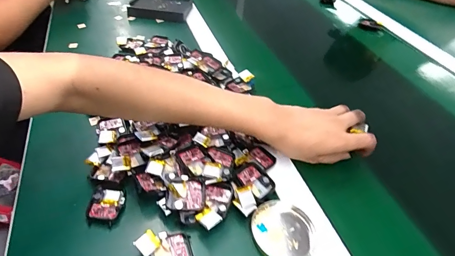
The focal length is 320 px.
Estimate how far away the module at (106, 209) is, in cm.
36.1
